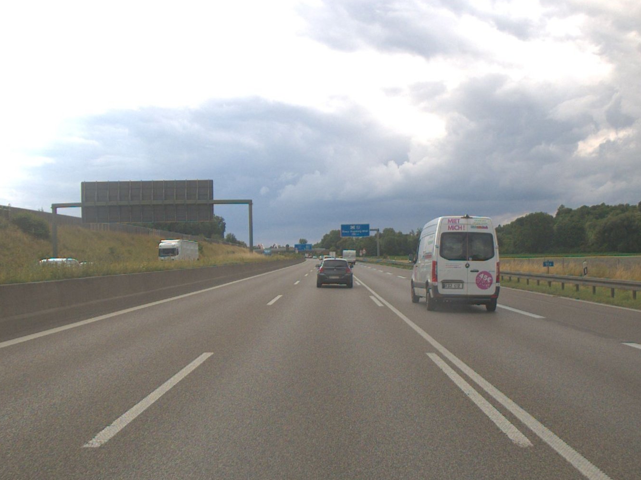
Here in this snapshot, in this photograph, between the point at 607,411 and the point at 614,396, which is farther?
the point at 614,396

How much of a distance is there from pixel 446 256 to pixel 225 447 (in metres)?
15.1

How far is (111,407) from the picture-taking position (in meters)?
7.87

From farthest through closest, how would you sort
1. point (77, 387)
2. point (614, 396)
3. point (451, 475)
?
point (77, 387)
point (614, 396)
point (451, 475)

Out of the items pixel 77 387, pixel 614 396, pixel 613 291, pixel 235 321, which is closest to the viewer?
pixel 614 396

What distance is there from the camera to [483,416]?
7.39 meters

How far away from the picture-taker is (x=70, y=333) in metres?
15.3

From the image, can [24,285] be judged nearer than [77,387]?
No

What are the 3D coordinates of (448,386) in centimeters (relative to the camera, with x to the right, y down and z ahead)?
(152, 165, 906)

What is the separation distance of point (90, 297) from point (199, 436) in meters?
14.5

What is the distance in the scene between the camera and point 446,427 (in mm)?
6916

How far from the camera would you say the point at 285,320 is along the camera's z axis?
18286 mm

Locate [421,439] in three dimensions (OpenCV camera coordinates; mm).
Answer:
(851, 1607, 6441)

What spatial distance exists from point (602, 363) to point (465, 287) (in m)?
9.55

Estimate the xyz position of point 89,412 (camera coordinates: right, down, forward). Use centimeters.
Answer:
(-226, 161, 760)

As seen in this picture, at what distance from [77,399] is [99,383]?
919mm

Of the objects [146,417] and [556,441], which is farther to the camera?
[146,417]

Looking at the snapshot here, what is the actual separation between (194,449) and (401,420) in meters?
2.02

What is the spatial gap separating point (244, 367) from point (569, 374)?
4.37 metres

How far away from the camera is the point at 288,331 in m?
15.5

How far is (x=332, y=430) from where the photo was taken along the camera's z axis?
6.79 m

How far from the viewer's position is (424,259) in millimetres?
23778

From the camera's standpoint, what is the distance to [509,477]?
17.4 ft
